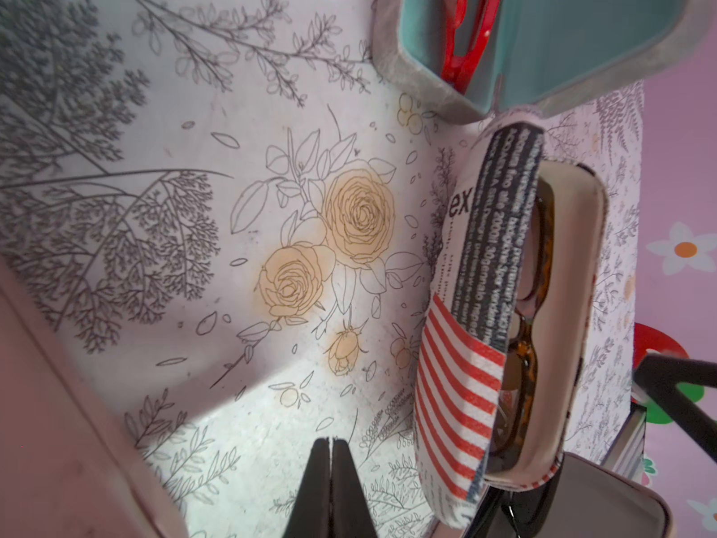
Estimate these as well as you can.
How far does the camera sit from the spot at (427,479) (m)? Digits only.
0.125
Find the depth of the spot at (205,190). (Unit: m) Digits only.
0.095
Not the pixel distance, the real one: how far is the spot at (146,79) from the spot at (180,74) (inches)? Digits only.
0.4
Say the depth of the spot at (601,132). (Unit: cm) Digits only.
27.5
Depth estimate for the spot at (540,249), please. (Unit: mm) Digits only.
167
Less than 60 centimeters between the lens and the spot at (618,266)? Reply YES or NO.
YES.
